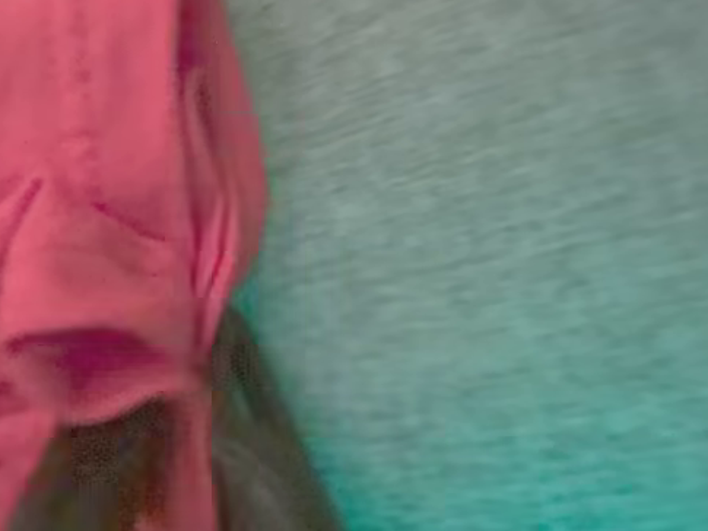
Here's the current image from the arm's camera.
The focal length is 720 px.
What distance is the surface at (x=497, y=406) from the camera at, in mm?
92 mm.

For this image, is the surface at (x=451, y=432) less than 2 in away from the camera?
No.

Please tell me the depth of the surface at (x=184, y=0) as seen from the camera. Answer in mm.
89 mm.

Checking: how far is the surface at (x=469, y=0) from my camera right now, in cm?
9.6 cm.

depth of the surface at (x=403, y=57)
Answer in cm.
9.6 cm.

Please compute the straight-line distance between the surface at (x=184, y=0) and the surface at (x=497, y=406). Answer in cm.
6.3 cm.

